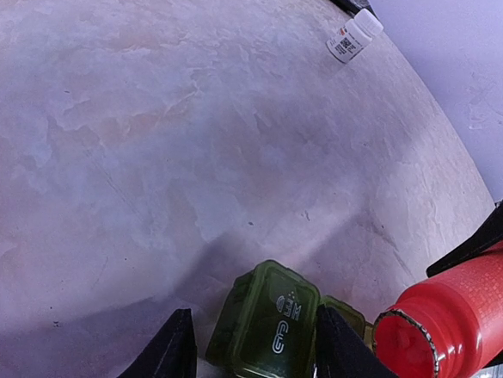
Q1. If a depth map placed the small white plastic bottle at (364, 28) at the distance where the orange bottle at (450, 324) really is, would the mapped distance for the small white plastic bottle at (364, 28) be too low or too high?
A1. too low

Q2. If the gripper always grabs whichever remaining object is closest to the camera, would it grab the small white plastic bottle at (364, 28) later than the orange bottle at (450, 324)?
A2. yes

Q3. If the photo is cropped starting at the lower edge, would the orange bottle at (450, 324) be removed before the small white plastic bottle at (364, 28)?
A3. yes

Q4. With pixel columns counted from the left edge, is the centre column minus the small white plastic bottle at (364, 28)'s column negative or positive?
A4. negative

